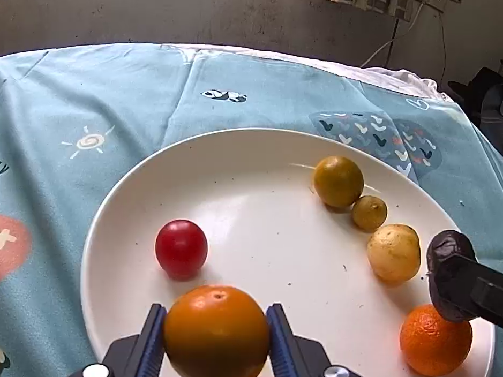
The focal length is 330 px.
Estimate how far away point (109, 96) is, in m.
0.326
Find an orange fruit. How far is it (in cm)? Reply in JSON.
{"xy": [433, 346], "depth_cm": 13.5}
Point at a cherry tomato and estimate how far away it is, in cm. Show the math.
Position in the image: (180, 242)
Opposite edges: (181, 219), (181, 279)
Apparent size = 279 - 219 = 60 px
True size ≈ 3.3 cm
Distance from the camera = focal length × true size / apparent size = 330 × 3.3 / 60 = 18.1 cm
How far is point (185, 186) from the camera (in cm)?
22.8
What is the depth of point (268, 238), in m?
0.216
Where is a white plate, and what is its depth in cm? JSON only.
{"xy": [275, 244], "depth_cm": 21.2}
